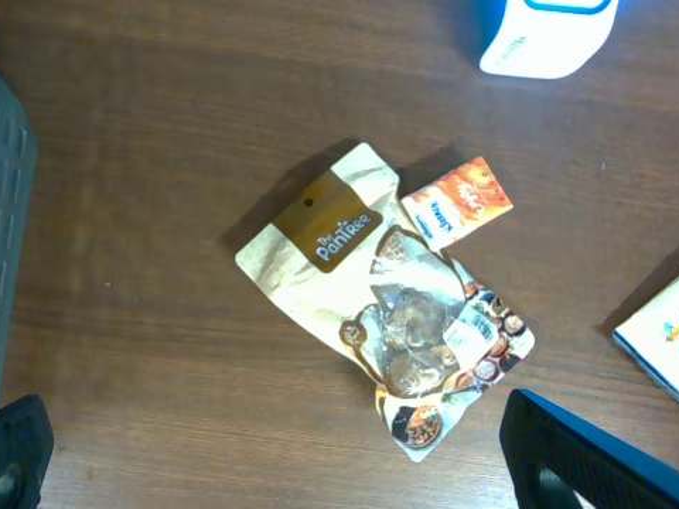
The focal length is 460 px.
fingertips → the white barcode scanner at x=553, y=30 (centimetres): 41.3
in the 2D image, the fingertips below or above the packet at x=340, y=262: below
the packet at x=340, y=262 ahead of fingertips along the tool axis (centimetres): 25.4
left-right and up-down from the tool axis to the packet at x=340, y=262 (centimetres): 4.8 to the right and 9.3 down
